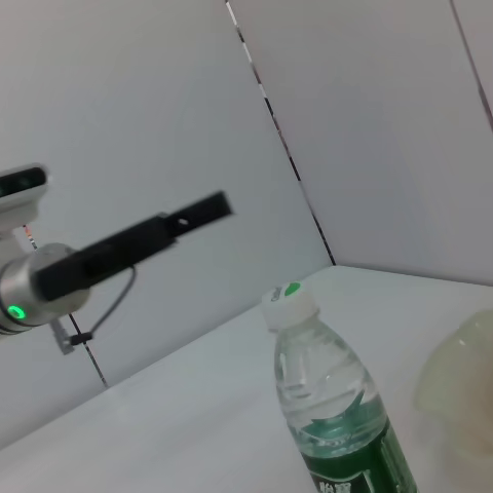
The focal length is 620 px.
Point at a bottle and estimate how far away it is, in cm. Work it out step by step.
Location: (334, 411)
Edges: (284, 415), (372, 379)
Size in pixels = √((372 - 284)² + (415 - 379)²) = 95 px
Real size ≈ 5.7 cm
Distance from the camera = focal length × real size / size in pixels = 620 × 5.7 / 95 = 37.2 cm
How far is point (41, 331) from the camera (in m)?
0.872
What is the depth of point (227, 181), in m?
0.937
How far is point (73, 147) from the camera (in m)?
0.862
